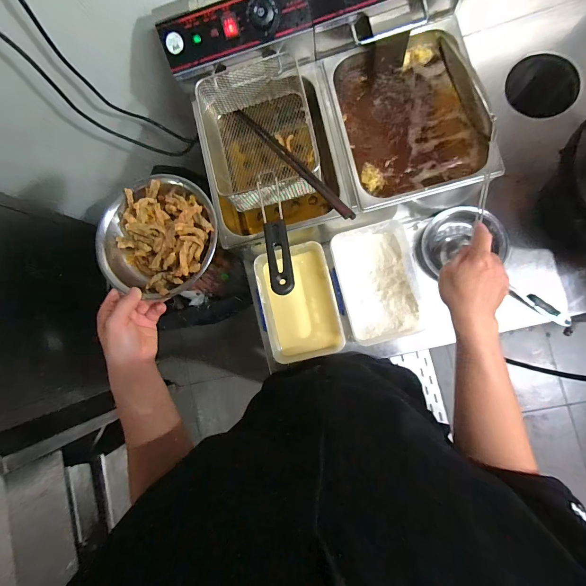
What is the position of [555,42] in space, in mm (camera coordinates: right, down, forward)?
(667, -636, 767)

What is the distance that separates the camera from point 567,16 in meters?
0.73

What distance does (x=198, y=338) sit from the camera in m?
1.43

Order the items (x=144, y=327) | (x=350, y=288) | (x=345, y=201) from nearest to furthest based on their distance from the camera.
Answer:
(x=144, y=327) → (x=345, y=201) → (x=350, y=288)

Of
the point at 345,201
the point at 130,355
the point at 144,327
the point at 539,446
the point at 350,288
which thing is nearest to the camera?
the point at 130,355

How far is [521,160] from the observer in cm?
67.5

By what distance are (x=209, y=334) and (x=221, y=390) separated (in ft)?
1.06

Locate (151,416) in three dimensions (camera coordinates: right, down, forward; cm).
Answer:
(-18.8, 16.3, 40.1)

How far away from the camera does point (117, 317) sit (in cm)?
37.4

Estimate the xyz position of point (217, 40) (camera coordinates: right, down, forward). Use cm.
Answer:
(-13.5, -45.0, 54.0)

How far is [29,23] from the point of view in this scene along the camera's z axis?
1.765 ft

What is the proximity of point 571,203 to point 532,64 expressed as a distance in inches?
14.38

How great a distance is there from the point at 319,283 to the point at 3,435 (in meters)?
0.83

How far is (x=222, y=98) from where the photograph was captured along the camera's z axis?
1.889ft

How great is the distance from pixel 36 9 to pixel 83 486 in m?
1.24

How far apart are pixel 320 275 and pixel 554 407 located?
45.28 inches

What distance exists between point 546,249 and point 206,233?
2.357 feet

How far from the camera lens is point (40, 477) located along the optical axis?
0.83 metres

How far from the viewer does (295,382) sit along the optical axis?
17.94 inches

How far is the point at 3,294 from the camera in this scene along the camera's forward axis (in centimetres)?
82.2

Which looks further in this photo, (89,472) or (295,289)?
(89,472)

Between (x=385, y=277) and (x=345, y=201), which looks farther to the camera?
(x=385, y=277)

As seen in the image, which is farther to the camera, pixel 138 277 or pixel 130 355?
pixel 138 277
